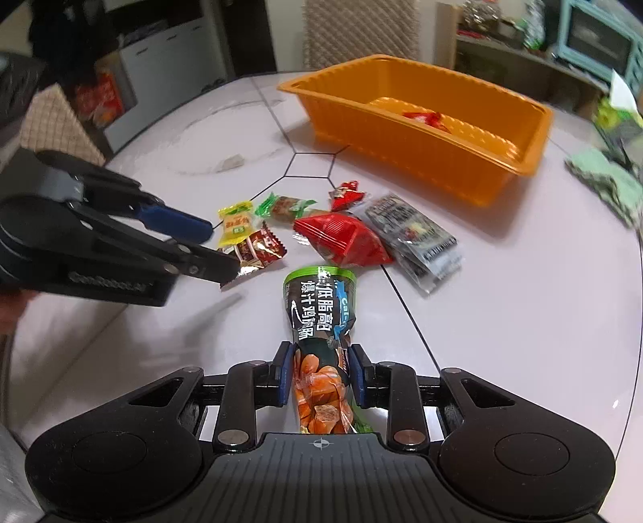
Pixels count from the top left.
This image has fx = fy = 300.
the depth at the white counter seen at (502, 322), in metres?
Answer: Estimated at 0.18 m.
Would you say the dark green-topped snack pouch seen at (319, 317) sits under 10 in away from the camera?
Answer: yep
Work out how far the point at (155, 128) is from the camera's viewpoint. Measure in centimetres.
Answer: Roughly 44 cm.
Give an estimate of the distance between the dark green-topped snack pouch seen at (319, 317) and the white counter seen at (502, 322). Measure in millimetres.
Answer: Somewhere around 131 mm.
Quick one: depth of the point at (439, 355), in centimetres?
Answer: It's 17 cm away.
